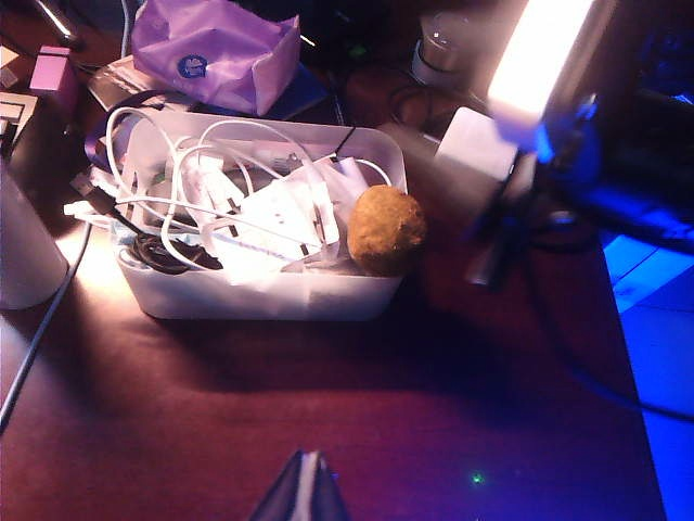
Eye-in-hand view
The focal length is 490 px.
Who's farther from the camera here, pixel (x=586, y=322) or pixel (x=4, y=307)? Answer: pixel (x=586, y=322)
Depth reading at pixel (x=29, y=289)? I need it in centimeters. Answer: 37.9 cm
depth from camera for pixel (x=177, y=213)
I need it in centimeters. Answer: 38.2 cm
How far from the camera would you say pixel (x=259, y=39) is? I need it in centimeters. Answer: 45.8 cm
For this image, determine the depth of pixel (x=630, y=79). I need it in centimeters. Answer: 18.0 cm
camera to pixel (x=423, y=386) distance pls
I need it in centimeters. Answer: 41.8 cm
